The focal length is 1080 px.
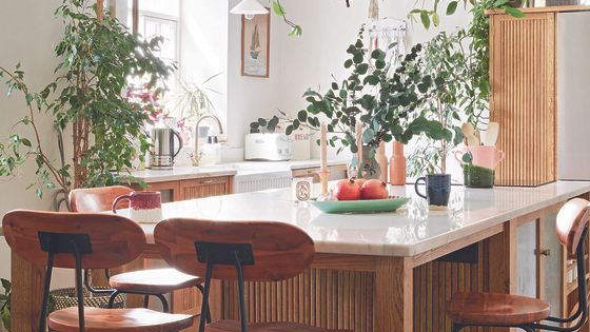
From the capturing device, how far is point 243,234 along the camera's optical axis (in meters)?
2.42

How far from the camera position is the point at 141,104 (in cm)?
646

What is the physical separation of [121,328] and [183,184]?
322 cm

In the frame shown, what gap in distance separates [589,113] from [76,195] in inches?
187

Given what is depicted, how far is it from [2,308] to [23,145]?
0.79 m

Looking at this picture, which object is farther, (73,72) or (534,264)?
(73,72)

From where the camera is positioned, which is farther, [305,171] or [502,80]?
[305,171]

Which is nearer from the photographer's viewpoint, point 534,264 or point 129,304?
point 534,264

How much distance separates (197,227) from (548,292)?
2.42 m

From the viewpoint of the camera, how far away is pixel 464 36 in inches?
303

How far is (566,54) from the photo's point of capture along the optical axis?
24.1ft

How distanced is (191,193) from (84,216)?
11.4 ft

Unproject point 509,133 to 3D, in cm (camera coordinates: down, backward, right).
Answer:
(-15, -500, 97)

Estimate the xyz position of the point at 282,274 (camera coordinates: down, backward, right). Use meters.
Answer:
(0.24, -2.44, -0.03)

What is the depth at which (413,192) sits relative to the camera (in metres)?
4.58

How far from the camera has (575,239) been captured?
123 inches

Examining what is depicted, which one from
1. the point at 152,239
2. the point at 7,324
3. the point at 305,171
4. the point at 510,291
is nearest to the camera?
the point at 152,239

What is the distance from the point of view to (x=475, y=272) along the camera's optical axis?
3710 millimetres

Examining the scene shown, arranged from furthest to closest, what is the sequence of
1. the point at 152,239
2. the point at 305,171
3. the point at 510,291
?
the point at 305,171, the point at 510,291, the point at 152,239

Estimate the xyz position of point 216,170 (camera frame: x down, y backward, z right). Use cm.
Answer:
(3, -640, -47)

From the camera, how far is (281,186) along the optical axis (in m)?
7.15

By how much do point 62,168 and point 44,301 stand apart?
250 centimetres

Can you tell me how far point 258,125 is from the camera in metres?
8.17
